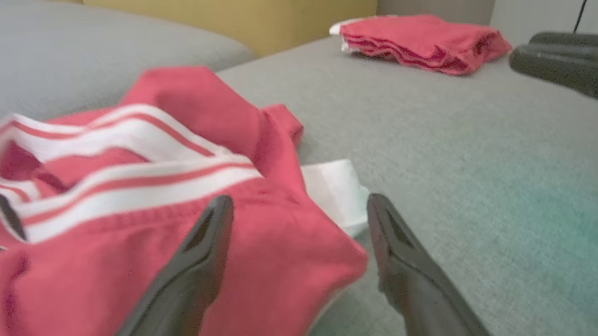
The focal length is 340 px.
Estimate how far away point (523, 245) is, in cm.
17.4
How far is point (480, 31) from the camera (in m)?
0.366
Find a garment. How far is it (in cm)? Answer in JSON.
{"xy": [429, 44], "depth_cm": 36.1}
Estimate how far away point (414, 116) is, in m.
0.272
